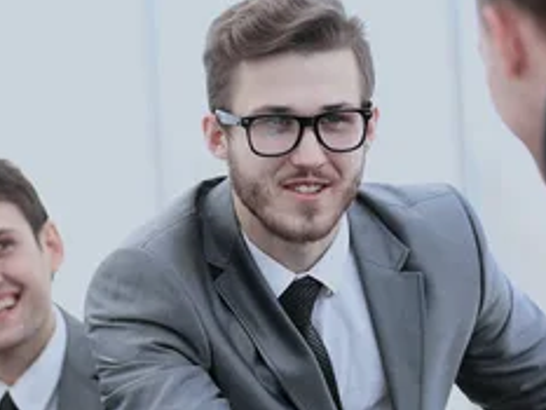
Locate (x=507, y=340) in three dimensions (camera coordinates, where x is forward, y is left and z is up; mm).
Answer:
(3370, -419, -243)

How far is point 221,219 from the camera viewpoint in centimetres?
329

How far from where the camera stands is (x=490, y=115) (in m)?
6.99

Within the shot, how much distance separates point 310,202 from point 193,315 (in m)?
0.27

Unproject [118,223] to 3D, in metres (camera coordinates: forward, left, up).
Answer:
(9.06, 0.74, -0.09)

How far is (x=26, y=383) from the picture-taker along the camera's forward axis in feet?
13.0

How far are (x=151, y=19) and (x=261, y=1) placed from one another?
5.81 meters

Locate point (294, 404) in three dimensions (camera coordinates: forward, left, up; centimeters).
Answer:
(314, -3, -33)

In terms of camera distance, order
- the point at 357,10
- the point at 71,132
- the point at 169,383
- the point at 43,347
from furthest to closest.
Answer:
the point at 71,132 → the point at 357,10 → the point at 43,347 → the point at 169,383

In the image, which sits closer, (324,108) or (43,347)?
(324,108)

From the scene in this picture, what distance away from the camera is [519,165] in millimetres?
6797

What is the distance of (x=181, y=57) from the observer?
8.81 metres

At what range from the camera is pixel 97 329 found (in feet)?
10.6

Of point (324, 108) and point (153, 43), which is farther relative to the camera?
point (153, 43)

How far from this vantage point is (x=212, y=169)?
28.8ft

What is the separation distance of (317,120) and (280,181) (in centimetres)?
12

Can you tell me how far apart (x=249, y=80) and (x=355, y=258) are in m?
0.37

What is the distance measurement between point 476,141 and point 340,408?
3930mm

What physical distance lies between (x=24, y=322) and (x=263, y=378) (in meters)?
0.99

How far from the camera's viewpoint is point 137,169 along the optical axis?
29.9 feet

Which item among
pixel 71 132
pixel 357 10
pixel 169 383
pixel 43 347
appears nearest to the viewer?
pixel 169 383

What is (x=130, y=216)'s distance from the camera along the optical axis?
9064mm

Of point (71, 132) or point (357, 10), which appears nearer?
point (357, 10)
